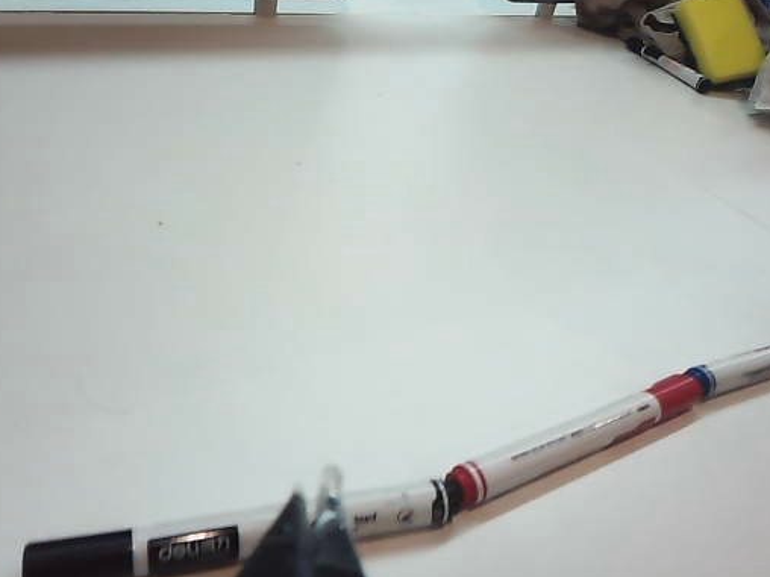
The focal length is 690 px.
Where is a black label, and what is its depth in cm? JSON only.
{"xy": [205, 548], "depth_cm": 22.0}
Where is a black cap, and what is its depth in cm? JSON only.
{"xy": [84, 562], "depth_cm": 20.9}
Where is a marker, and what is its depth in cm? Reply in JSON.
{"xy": [654, 55], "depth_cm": 83.1}
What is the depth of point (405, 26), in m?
0.777
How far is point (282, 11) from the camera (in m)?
0.745
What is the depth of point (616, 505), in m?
0.275
